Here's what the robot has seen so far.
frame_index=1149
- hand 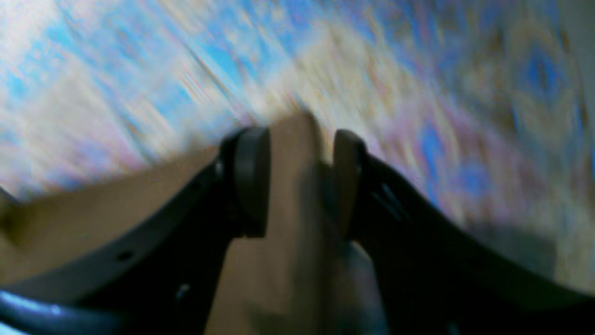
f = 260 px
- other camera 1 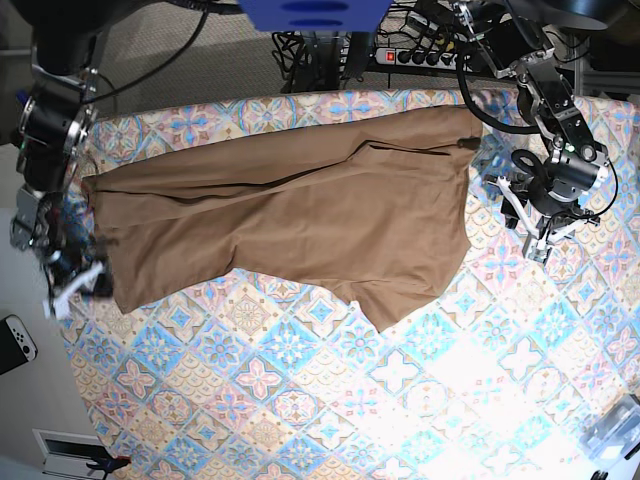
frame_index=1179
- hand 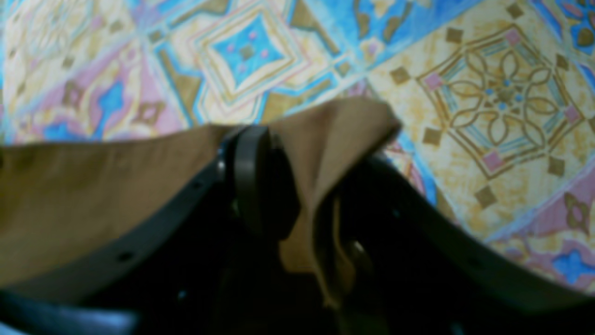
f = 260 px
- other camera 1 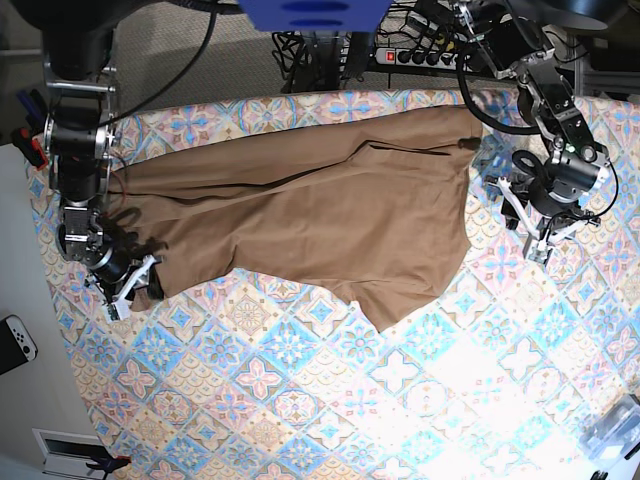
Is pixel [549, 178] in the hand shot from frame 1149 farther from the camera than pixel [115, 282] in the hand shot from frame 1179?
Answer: yes
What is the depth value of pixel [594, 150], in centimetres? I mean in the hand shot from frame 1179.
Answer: 9.9 centimeters
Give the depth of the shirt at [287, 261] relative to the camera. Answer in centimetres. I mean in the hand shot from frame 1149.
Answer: 14.8 centimeters
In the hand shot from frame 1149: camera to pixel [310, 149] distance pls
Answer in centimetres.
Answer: 15.8 centimeters
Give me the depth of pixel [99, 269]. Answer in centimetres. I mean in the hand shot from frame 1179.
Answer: 5.1 centimeters
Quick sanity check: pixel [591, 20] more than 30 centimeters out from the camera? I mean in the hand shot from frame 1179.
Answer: no
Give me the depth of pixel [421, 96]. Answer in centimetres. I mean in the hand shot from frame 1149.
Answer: 16.0 centimeters
